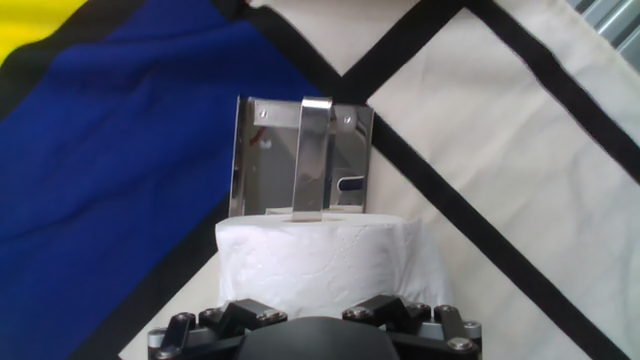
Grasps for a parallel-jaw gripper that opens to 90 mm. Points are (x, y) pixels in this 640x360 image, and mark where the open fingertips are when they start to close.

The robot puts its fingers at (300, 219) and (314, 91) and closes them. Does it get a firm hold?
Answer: Yes

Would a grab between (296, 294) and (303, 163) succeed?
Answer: No

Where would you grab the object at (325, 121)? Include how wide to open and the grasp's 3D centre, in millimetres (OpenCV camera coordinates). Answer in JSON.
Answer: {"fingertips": [[280, 152], [341, 158]], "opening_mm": 41, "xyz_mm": [-8, -14, 302]}

